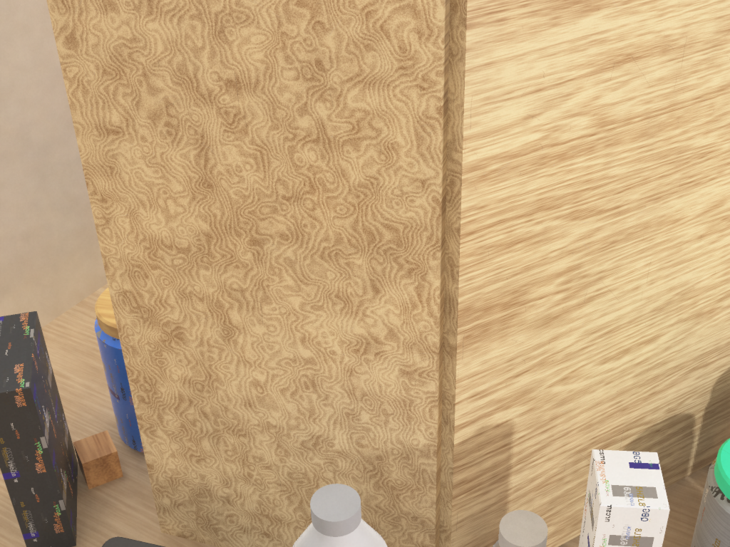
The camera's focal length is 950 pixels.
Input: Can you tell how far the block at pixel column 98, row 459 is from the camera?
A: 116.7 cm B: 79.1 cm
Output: B
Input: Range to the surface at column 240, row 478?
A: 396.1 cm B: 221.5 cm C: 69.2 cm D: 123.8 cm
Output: C
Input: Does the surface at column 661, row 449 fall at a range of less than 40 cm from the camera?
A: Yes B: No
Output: B
